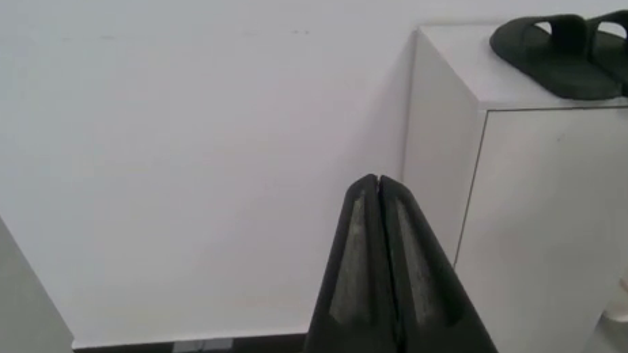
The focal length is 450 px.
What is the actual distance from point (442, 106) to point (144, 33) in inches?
11.87

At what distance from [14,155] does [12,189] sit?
0.166ft

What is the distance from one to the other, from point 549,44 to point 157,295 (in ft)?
1.953

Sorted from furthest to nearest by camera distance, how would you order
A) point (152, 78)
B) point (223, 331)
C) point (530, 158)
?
point (223, 331) > point (152, 78) > point (530, 158)

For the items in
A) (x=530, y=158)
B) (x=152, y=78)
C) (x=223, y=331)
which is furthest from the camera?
(x=223, y=331)

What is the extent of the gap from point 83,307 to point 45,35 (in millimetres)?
402

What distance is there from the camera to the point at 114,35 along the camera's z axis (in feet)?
1.524

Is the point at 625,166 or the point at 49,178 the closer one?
the point at 625,166

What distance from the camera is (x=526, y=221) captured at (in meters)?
0.383

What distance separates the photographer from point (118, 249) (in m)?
0.611

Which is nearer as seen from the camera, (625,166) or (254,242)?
(625,166)

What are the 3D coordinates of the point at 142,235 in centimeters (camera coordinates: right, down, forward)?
(-22.7, 7.9, 59.9)

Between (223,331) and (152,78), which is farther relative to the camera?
(223,331)

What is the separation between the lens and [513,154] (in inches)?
13.77

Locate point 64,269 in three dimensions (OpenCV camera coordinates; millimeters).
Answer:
(-346, 130, 629)

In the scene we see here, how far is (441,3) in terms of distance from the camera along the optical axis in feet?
1.498

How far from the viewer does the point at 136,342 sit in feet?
2.346

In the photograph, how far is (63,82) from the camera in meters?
0.487

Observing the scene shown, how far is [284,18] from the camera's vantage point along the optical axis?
0.460 m

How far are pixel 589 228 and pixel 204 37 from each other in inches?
16.42

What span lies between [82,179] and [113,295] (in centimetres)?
20.2

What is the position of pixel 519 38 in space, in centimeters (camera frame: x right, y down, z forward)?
(18.1, -12.1, 38.6)

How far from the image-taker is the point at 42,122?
20.11 inches
